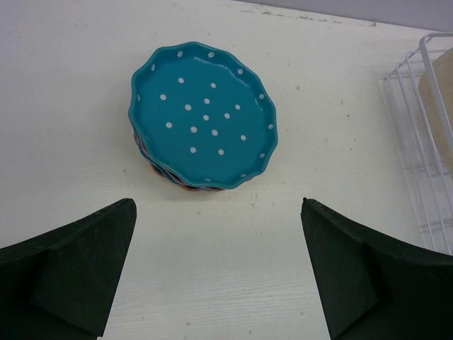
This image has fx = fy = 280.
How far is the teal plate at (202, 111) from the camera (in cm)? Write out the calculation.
Actual size ≈ 18.9 cm
Edge pixels: (165, 47), (241, 182)
Size in pixels = √((241 - 165)² + (182 - 47)²) = 155 px
Distance = focal length · actual size / size in pixels = 280 · 18.9 / 155 = 34.1 cm
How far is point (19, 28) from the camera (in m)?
0.39
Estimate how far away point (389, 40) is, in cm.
55.9
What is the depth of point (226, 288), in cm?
40.0
